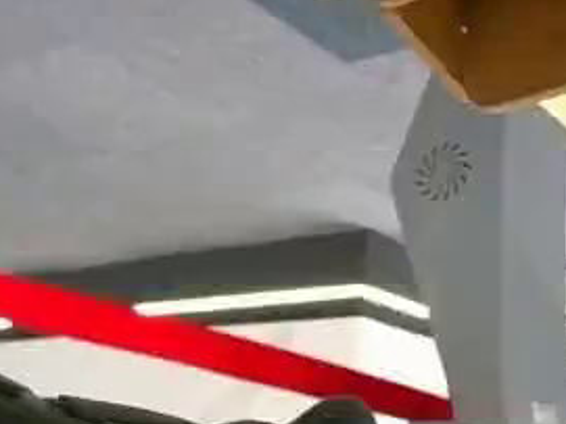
1. Compute the depth of the surface at x=92, y=53 in camera coordinates. Answer in feet.
about 7.9 feet
2. Distance of the surface at x=140, y=67 relative to the surface at x=510, y=92? Answer in feet.
about 7.6 feet
3. which of the surface at x=496, y=36 and the surface at x=140, y=67 does the camera see from farther away
the surface at x=140, y=67
